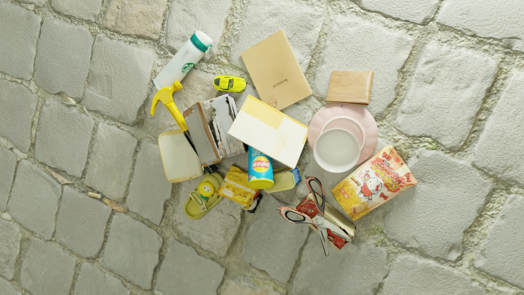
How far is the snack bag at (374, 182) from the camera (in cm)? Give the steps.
Edges: (341, 206), (404, 161)
Physical size ≈ 21.2 cm
Apparent size = √((404 − 341)² + (206 − 161)²) = 77 px
Focal length ≈ 380 px
Depth = focal length × physical size ÷ apparent size = 380 × 21.2 ÷ 77 = 104.6 cm
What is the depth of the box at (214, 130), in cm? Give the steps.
Edges: (199, 101), (221, 161)
Physical size ≈ 18.4 cm
Apparent size = √((221 − 199)² + (161 − 101)²) = 64 px
Depth = focal length × physical size ÷ apparent size = 380 × 18.4 ÷ 64 = 109.2 cm
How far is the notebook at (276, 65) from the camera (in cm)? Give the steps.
Edges: (260, 41), (290, 104)
Physical size ≈ 20.5 cm
Apparent size = √((290 − 260)² + (104 − 41)²) = 70 px
Depth = focal length × physical size ÷ apparent size = 380 × 20.5 ÷ 70 = 111.3 cm
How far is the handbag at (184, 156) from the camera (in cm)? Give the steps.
Edges: (175, 130), (187, 180)
Physical size ≈ 16.6 cm
Apparent size = √((187 − 175)² + (180 − 130)²) = 51 px
Depth = focal length × physical size ÷ apparent size = 380 × 16.6 ÷ 51 = 123.7 cm
